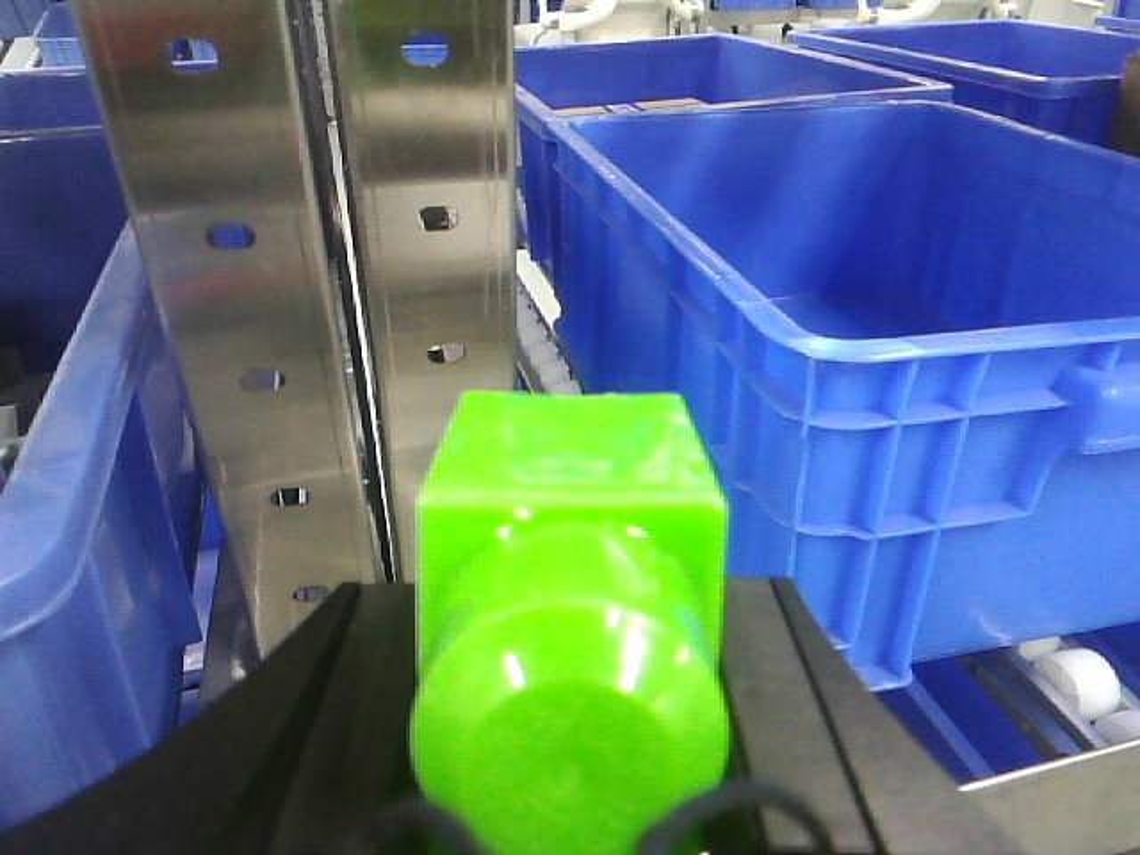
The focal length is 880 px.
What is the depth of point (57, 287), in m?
0.667
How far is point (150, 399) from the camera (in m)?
0.322
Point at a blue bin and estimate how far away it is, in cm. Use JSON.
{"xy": [887, 316], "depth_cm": 74.0}
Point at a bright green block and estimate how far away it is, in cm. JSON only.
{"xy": [572, 716], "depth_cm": 8.1}
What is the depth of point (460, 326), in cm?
29.0
